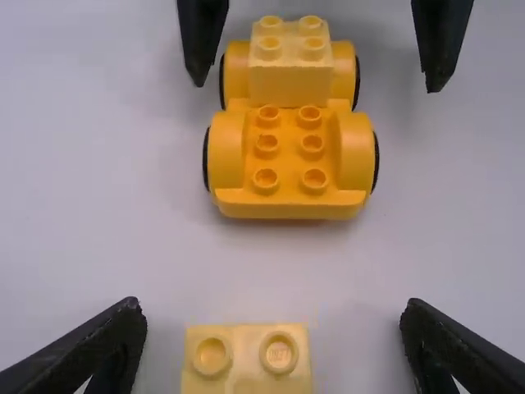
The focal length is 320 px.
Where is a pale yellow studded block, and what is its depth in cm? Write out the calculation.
Pixel: (290, 57)
Endpoints: (248, 61), (334, 61)
Span in pixels = 334 - 248 = 86 px
Physical span ~ 3.2 cm
Distance from the camera = focal length * physical span / span in pixels = 320 * 3.2 / 86 = 11.9 cm
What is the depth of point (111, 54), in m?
0.19
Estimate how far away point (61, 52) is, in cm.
19.3
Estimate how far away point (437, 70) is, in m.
0.12
